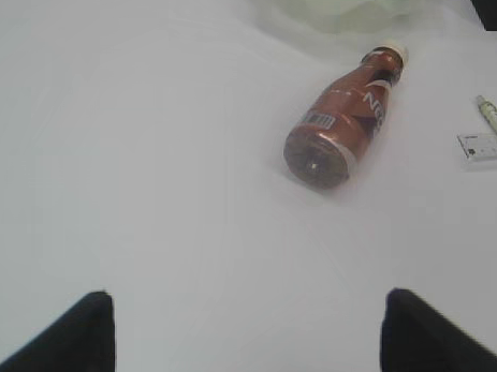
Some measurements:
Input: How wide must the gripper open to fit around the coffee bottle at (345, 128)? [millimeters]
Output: 53 mm
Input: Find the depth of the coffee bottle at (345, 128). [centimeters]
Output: 39.0 cm
